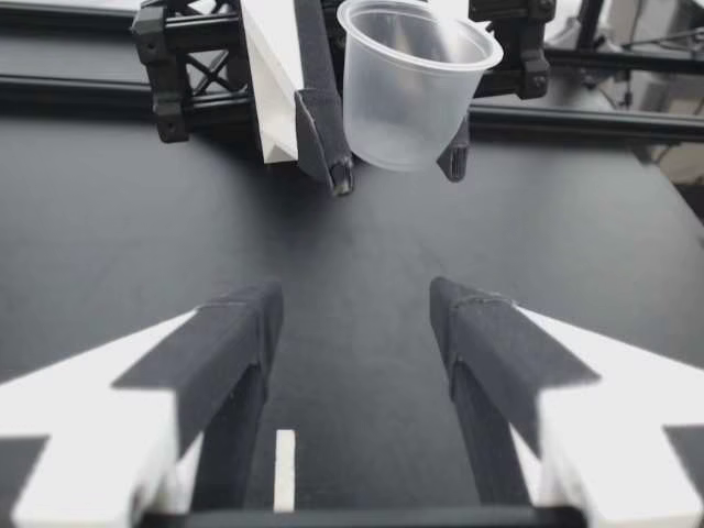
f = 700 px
### What depth does the camera see the point at column 563, row 306 at? A rough figure will do. Tell me briefly.
Maybe 44 centimeters.

### Depth reading at the point at column 485, row 249? A rough figure will do. Answer in a sentence.
The point at column 485, row 249 sits about 48 centimeters away.

### Tell me whether the point at column 356, row 501 is closer to the camera than the point at column 553, row 309.
yes

### Okay, how far behind the point at column 319, row 251 does the point at column 675, row 209 sit? A rough figure will do. Answer in a sentence.
The gap is 8 centimeters.

### What's the depth of the point at column 356, row 323 in this frame? A rough figure will do. Tell me briefly.
Close to 41 centimeters.

### What is the direct line distance between the point at column 553, row 309 and the point at column 485, row 249? A rough figure will do. Answer in a sentence.
That's roughly 7 centimeters.

